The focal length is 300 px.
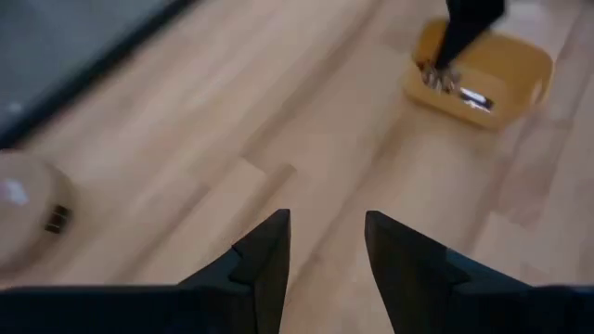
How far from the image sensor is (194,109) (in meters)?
0.402

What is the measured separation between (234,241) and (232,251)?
0.266 meters

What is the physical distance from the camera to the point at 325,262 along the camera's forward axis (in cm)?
31.4

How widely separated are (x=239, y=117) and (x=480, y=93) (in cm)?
32.5

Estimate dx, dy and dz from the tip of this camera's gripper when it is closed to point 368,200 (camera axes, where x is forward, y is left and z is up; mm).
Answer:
(233, -68, -16)

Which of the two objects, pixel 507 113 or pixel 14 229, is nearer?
pixel 14 229

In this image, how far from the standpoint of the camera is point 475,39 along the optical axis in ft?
0.965

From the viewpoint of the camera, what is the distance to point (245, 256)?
0.226 feet

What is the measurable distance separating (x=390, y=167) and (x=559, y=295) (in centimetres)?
33.4

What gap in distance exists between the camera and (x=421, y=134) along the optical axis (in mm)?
378

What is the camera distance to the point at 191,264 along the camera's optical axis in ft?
1.037

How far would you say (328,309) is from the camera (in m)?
0.295

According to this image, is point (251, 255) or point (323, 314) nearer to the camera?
point (251, 255)

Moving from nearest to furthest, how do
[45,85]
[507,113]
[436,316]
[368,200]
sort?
[436,316] → [368,200] → [507,113] → [45,85]

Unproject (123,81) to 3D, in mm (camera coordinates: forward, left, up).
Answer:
(426, 251, 128)

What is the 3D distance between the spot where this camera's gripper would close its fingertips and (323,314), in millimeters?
221

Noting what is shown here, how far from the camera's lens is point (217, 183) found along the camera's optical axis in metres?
0.356

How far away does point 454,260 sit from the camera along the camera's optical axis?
0.221ft

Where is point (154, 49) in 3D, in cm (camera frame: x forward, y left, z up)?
(45.2, 21.9, 18.3)

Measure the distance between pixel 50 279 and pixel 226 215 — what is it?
0.192 meters

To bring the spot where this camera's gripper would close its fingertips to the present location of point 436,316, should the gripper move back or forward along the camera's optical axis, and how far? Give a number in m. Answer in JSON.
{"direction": "back", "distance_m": 0.048}

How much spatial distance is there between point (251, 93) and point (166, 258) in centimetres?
23.3

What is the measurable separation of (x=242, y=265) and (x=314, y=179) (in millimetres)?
292

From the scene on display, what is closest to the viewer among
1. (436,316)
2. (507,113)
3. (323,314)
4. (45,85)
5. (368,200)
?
(436,316)

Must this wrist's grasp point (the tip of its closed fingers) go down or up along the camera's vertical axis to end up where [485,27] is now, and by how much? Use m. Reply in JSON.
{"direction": "up", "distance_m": 0.154}

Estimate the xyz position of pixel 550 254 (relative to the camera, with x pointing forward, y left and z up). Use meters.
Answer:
(0.313, -0.265, -0.089)

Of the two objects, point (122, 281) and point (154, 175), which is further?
point (154, 175)
